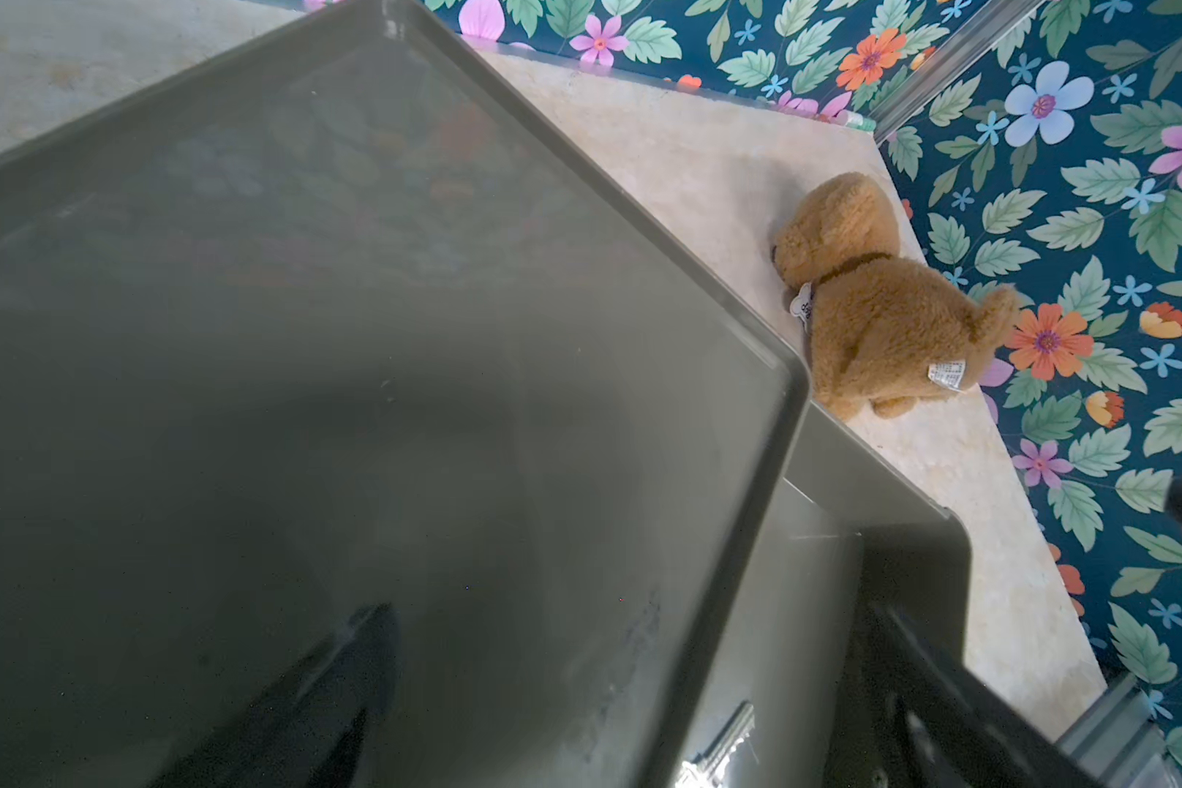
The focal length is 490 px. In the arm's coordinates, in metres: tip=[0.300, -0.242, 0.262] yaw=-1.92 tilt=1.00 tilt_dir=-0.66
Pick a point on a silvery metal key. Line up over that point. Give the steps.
Silvery metal key: at (718, 744)
Where the gripper would land: (569, 626)
Error right in the image ≈ 0.084 m
Error up in the image ≈ -0.040 m
Image right, in the arm's axes = (cos(yaw), sin(yaw)) = (cos(-1.92), sin(-1.92)) = (-0.342, -0.940)
Image up, in the arm's axes = (-sin(yaw), cos(yaw)) = (0.940, -0.342)
Move = error right · image right + error up · image up = 0.084 · (-0.342, -0.940) + (-0.040) · (0.940, -0.342) = (-0.066, -0.065) m
Target = tip + move = (0.300, -0.242) + (-0.066, -0.065) = (0.234, -0.307) m
Length of the move = √((-0.066)² + (-0.065)²) = 0.093 m
Lined up to begin with (within 0.02 m)? 0.093 ≥ 0.02, so no
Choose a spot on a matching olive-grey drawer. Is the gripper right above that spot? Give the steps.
Matching olive-grey drawer: at (892, 511)
Where the gripper would land: (569, 626)
Error right in the image ≈ 0.165 m
Error up in the image ≈ 0.043 m
Image right, in the arm's axes = (cos(yaw), sin(yaw)) = (cos(-1.92), sin(-1.92)) = (-0.342, -0.940)
Image up, in the arm's axes = (-sin(yaw), cos(yaw)) = (0.940, -0.342)
Move = error right · image right + error up · image up = 0.165 · (-0.342, -0.940) + 0.043 · (0.940, -0.342) = (-0.016, -0.170) m
Target = tip + move = (0.300, -0.242) + (-0.016, -0.170) = (0.284, -0.412) m
Length of the move = √((-0.016)² + (-0.170)²) = 0.171 m
Lined up (within 0.02 m)? 0.171 ≥ 0.02, so no
